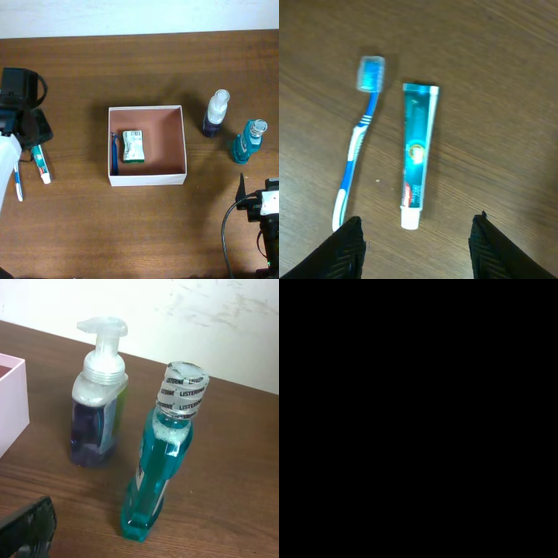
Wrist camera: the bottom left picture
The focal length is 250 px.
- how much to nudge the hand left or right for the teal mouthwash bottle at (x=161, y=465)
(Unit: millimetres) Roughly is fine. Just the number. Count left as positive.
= 11
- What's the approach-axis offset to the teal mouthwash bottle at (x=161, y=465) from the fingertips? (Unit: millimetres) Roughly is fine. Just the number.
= 86
